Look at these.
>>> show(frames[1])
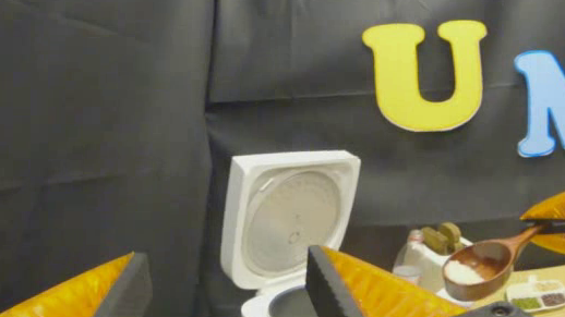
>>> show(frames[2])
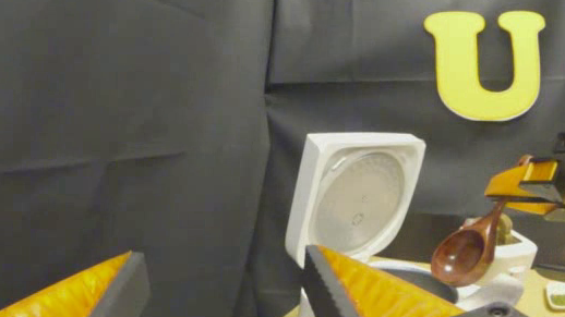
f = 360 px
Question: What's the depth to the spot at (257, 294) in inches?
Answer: 45.9

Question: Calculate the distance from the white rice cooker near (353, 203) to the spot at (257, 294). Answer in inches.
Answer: 31.1

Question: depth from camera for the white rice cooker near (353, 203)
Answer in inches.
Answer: 22.1

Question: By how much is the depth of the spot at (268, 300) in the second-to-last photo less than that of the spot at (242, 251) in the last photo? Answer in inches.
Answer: 22.4

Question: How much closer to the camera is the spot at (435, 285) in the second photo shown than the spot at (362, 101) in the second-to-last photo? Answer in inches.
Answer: 15.9

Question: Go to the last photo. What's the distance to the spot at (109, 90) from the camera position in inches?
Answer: 23.9

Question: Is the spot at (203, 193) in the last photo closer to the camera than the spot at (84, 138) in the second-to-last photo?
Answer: no

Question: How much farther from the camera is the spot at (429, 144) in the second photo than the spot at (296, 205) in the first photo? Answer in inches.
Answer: 14.3

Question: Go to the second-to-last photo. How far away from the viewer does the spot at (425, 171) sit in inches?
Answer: 35.3

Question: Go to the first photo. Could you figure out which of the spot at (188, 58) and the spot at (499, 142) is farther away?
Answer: spot at (188, 58)

